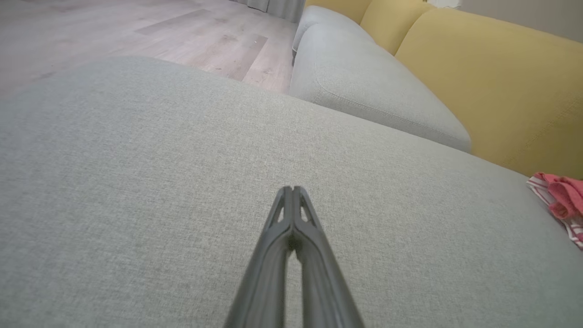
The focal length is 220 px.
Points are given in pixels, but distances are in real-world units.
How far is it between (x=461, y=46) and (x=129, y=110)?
3.949 feet

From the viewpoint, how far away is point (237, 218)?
178mm

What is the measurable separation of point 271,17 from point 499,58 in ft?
9.78

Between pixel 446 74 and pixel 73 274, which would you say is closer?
pixel 73 274

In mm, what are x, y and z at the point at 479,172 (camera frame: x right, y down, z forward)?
(335, -2, 385)

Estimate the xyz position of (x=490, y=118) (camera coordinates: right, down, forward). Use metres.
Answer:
(0.639, -0.178, 0.687)

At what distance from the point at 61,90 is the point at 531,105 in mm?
998

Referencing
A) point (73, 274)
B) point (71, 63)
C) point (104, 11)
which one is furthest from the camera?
point (104, 11)

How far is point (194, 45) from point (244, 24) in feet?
3.45

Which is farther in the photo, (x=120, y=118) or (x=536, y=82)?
(x=536, y=82)

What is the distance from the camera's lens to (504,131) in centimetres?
63.9

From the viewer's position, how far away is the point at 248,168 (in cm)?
22.0

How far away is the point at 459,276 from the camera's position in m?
0.20

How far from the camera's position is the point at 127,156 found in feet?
0.63

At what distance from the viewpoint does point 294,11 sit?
3.14 m

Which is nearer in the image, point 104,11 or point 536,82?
point 536,82

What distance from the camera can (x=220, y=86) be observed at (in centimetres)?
34.5

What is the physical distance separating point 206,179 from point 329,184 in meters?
0.12

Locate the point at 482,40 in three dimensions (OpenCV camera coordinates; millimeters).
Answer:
(728, -507, 806)

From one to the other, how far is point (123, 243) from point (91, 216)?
0.107 feet

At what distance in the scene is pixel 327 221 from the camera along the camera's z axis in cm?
20.0

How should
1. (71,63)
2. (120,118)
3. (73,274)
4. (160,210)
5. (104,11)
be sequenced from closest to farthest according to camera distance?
(73,274), (160,210), (120,118), (71,63), (104,11)

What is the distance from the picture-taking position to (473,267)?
0.21 m
